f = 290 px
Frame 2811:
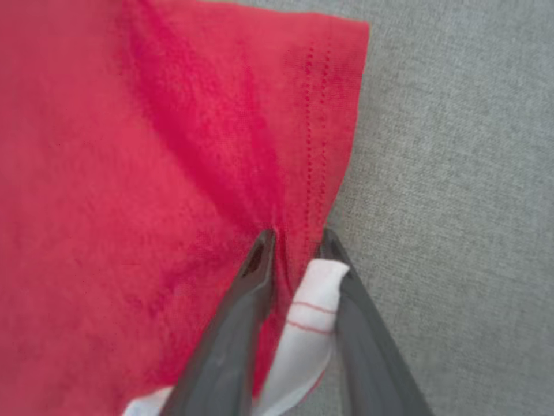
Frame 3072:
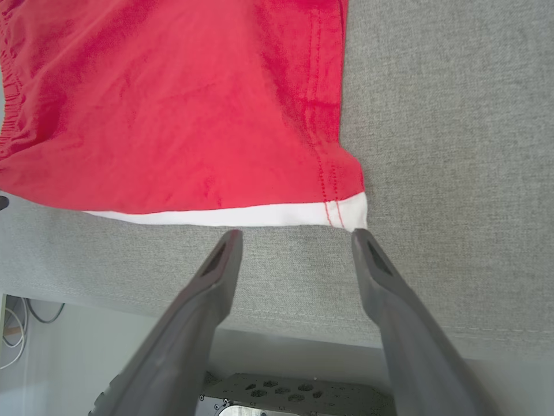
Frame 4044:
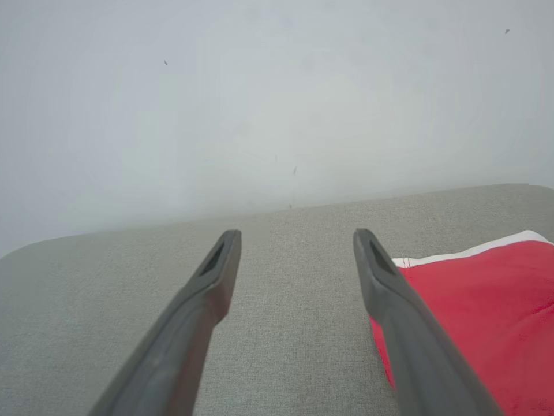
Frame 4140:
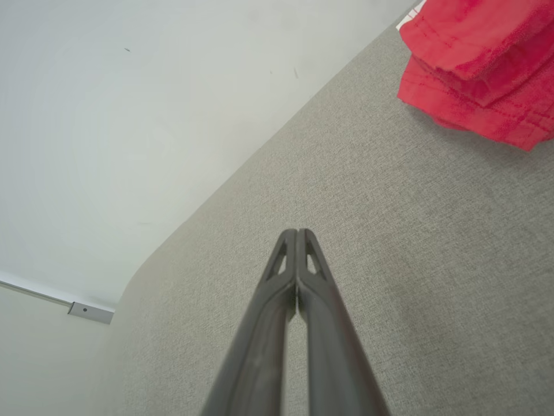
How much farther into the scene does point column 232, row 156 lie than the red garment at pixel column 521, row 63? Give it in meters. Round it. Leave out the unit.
0.55
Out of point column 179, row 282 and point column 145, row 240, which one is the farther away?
point column 145, row 240
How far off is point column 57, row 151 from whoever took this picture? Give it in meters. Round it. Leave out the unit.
0.64
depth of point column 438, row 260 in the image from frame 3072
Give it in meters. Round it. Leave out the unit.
0.13
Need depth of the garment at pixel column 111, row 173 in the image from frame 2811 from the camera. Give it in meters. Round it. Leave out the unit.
0.10
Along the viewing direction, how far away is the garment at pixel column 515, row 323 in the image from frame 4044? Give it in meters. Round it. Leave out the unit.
0.19
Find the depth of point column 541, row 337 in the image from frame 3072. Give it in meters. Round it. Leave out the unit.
0.11
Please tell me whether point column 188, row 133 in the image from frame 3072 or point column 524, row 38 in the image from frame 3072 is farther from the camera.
point column 188, row 133 in the image from frame 3072
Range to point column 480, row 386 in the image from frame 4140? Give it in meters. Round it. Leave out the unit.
0.12
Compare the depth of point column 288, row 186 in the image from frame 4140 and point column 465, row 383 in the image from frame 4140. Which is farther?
point column 288, row 186 in the image from frame 4140
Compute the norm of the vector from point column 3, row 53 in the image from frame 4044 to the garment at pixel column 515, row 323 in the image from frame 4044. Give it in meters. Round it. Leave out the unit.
0.83
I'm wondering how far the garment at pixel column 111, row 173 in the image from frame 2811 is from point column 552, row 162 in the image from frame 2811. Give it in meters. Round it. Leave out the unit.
0.15
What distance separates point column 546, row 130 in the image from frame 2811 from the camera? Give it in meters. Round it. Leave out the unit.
0.09
